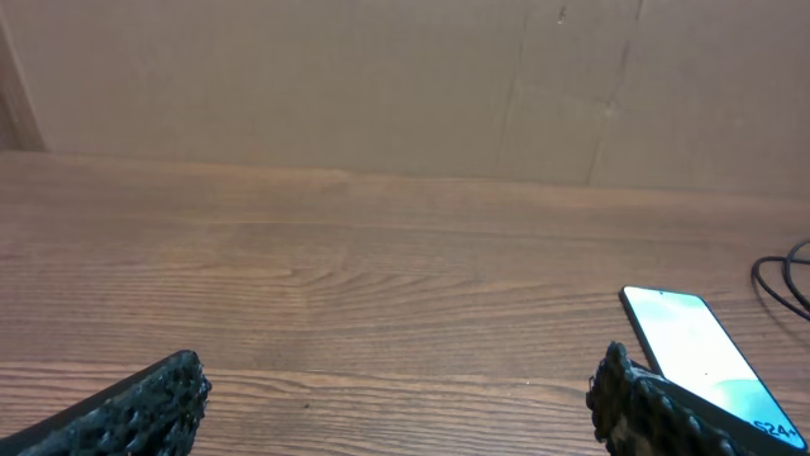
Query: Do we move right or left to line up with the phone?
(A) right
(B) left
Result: (A)
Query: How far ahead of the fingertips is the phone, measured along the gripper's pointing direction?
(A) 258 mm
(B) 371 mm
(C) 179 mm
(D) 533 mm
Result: (C)
